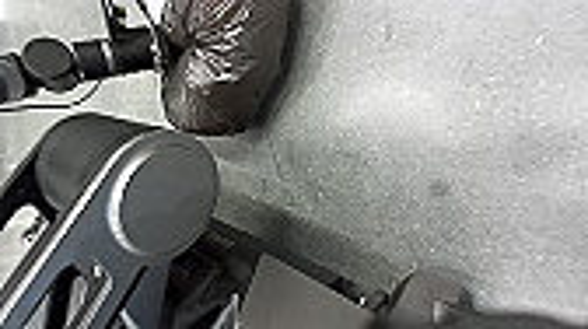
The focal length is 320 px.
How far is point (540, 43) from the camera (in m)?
0.331
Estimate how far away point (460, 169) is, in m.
0.385
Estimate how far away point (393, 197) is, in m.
0.438
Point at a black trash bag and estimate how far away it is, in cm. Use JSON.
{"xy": [225, 33], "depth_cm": 41.4}
